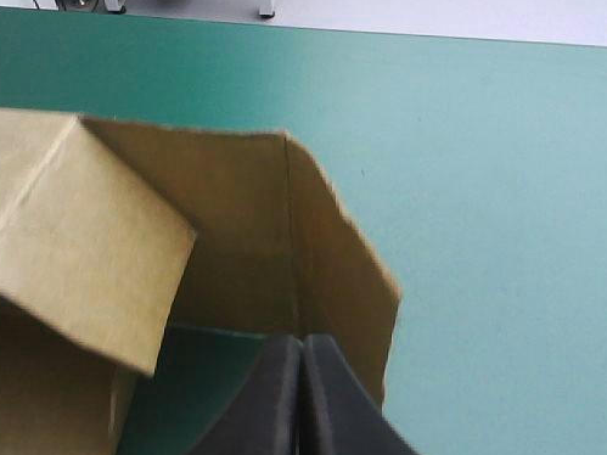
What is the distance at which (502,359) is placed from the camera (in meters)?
0.403

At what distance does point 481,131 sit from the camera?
540 millimetres

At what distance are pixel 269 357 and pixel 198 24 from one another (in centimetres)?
60.4

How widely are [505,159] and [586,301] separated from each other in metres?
0.142

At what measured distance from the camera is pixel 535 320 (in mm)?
421

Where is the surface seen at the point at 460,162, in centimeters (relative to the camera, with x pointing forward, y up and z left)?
(51.6, 5.6, -13.4)

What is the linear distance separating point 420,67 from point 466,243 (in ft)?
0.724

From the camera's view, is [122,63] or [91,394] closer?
[91,394]

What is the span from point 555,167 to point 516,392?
21.2 centimetres

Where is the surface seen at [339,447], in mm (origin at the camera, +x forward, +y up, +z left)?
(80, -29, -5)

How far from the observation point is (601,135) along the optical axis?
0.536 meters

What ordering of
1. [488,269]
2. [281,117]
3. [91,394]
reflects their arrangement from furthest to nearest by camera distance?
[281,117], [488,269], [91,394]

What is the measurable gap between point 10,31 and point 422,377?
0.557m

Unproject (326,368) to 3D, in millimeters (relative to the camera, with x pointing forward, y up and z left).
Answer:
(103, -24, -4)

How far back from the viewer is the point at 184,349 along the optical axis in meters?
0.405

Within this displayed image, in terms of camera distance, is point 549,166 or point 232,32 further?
point 232,32

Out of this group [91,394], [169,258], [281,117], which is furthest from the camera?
[281,117]

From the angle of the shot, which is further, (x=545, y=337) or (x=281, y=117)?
(x=281, y=117)

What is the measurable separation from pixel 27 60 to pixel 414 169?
40.5 centimetres

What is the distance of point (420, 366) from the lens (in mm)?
400

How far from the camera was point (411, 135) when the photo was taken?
1.765ft

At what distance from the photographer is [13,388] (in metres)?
0.382

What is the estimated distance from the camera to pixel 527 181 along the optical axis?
19.74 inches
